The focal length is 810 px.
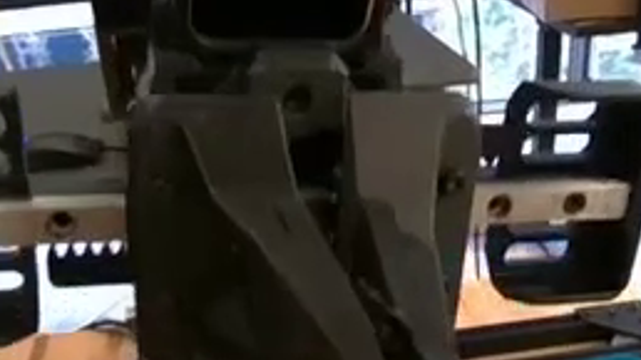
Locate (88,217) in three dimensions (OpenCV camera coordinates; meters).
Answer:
(-0.050, 0.008, 0.173)

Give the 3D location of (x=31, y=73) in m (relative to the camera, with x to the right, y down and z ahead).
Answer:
(-0.503, -0.182, 1.422)

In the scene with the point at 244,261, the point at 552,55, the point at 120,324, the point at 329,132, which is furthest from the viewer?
the point at 552,55

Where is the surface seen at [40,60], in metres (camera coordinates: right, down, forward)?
(-1.063, -0.445, 3.119)

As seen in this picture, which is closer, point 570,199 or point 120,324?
point 570,199

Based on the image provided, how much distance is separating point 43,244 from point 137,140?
0.118 ft

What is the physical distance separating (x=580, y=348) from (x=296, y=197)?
0.592 metres

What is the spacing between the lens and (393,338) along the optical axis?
0.124 metres

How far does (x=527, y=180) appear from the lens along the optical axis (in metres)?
0.204

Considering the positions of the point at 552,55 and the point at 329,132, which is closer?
the point at 329,132

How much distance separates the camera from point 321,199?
18.0 cm

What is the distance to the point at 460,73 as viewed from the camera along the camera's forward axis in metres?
1.007

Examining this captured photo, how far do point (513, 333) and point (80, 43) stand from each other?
272.7cm

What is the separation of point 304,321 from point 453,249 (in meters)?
0.061

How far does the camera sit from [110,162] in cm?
18.7

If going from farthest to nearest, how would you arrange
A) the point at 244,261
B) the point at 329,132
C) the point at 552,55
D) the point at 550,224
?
the point at 552,55
the point at 550,224
the point at 329,132
the point at 244,261

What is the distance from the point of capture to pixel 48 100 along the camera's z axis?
1251 mm

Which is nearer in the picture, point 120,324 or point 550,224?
point 550,224

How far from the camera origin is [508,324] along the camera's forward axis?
709 millimetres

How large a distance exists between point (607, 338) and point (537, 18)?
1749mm

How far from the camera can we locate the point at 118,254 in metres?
0.182

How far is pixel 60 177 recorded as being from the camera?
0.590ft

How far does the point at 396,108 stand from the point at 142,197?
5.5cm
